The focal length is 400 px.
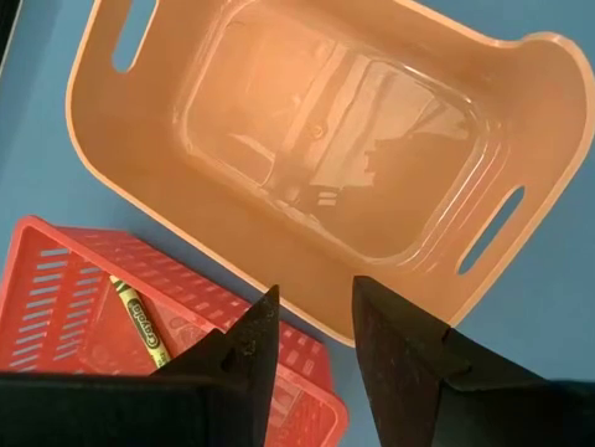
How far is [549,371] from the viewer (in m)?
0.174

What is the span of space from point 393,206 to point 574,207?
6.9 cm

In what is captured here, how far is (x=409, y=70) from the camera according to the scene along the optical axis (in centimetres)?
16.8

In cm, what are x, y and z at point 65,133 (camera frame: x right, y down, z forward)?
(-13.1, -5.1, 21.7)

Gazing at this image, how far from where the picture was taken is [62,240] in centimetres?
15.7

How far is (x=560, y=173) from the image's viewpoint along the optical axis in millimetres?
110

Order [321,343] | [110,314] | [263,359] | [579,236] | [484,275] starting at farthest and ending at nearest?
1. [110,314]
2. [321,343]
3. [579,236]
4. [484,275]
5. [263,359]

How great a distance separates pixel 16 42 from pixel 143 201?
0.160 meters

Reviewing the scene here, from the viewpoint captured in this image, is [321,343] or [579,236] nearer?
[579,236]

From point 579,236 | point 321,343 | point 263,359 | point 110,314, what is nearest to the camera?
point 263,359

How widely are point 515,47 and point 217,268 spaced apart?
0.153 metres

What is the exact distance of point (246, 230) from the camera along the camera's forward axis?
0.165 metres

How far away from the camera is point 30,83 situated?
21.8 centimetres

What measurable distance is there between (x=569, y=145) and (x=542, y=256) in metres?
0.073

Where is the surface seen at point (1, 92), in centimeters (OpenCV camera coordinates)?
(-17.5, -7.7, 22.3)

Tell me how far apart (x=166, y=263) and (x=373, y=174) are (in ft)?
0.351

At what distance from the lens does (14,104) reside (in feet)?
0.731

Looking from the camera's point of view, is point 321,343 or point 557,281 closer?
point 557,281

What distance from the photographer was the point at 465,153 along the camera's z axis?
168mm

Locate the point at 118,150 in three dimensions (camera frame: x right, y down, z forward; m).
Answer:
(-0.073, -0.030, 0.159)

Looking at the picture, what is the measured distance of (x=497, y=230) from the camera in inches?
6.60

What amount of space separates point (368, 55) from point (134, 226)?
146 millimetres

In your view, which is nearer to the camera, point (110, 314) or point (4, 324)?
point (4, 324)
